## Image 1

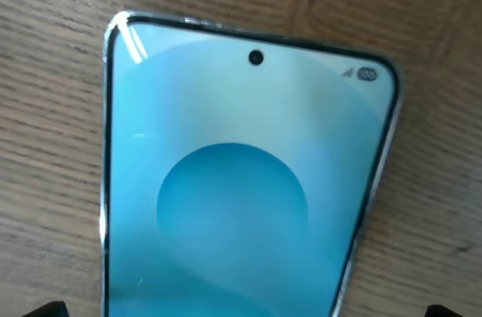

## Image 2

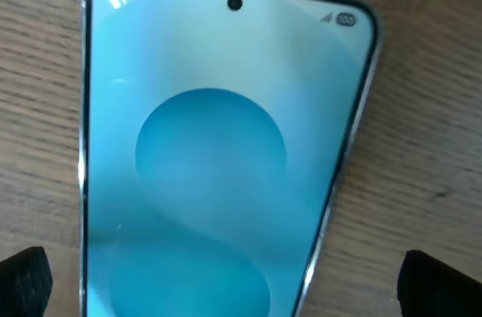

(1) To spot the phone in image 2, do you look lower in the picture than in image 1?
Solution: no
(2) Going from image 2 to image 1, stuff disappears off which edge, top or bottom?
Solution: bottom
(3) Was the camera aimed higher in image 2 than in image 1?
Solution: no
